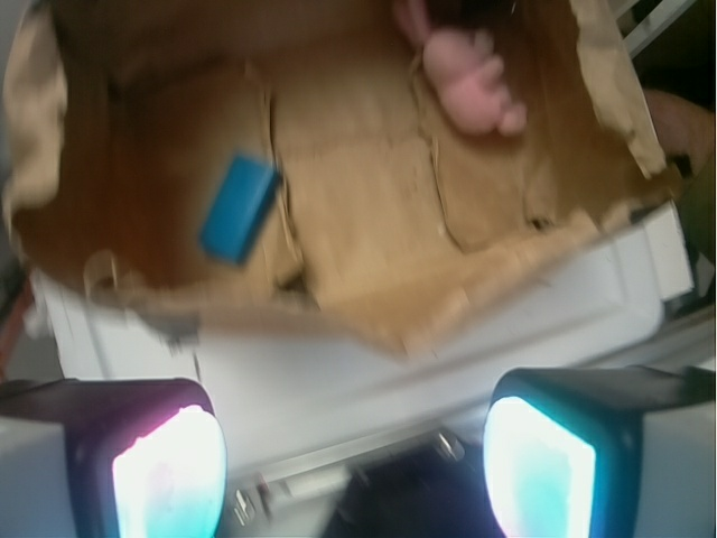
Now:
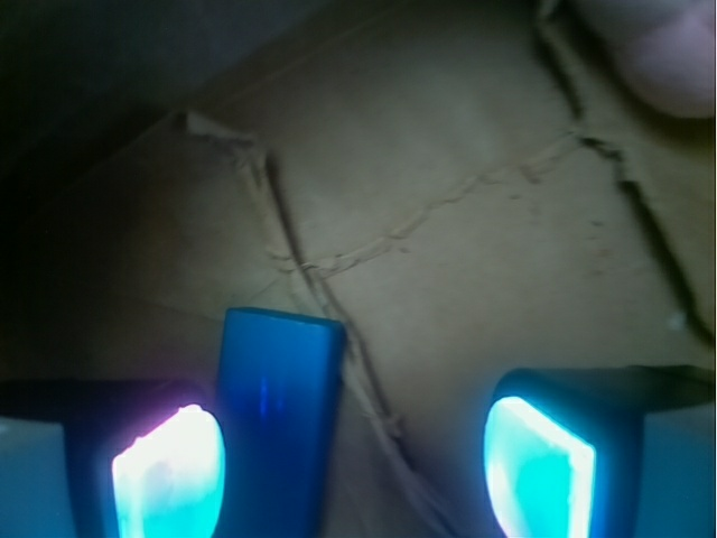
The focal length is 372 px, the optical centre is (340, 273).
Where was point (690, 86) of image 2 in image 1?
[462, 115]
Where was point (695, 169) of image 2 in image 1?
[471, 162]
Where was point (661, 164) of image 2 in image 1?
[454, 155]
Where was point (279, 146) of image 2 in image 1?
[279, 91]
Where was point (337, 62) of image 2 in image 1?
[318, 61]
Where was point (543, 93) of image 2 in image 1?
[407, 106]
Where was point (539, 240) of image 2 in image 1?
[384, 172]
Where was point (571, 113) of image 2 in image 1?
[418, 119]
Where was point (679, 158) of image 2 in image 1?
[465, 155]
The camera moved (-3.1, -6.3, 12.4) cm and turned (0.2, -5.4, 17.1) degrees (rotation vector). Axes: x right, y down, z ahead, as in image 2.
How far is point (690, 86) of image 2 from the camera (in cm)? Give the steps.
Match in image 1: (462, 115)
Lens distortion: too large to triangulate
Depth ≈ 8.5 cm
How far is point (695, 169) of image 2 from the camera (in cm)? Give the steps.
Match in image 1: (471, 162)
Lens distortion: too large to triangulate
Depth ≈ 10.6 cm
